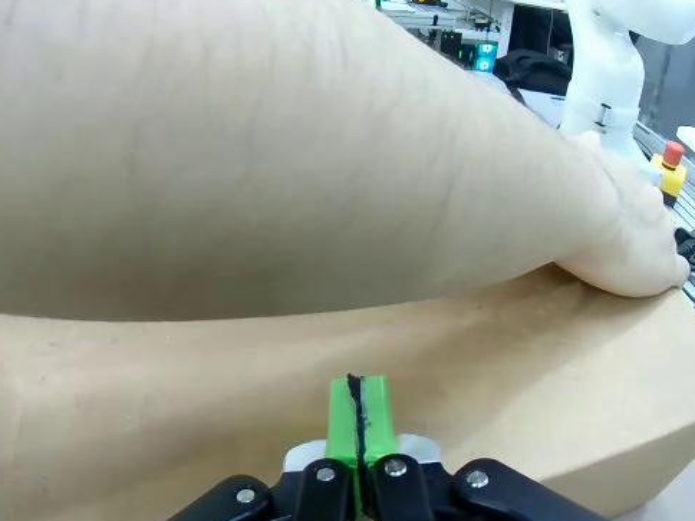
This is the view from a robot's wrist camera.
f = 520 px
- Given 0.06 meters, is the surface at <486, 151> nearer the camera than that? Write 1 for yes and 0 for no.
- 0
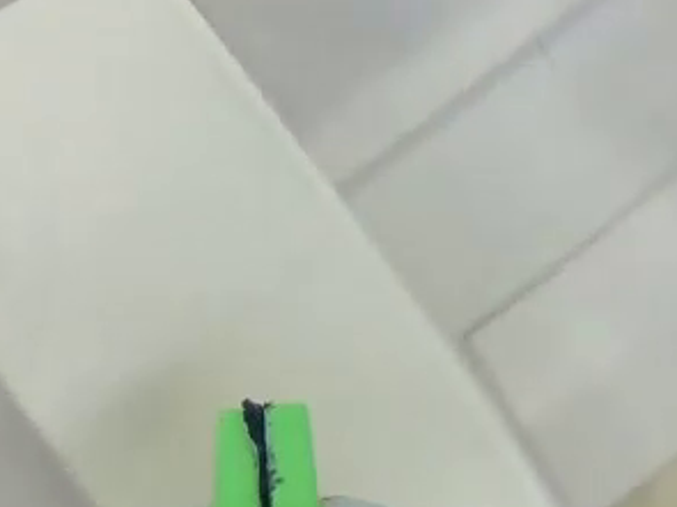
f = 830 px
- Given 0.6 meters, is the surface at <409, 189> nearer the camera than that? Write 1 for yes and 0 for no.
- 1
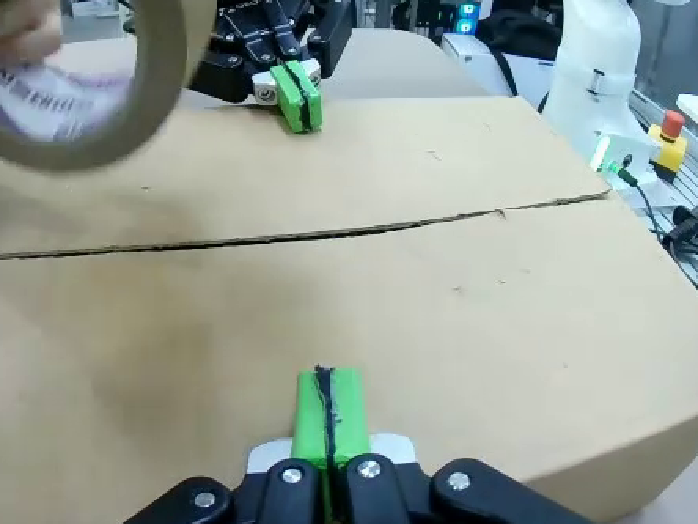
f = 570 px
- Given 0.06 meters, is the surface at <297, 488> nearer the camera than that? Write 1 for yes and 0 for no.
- 0
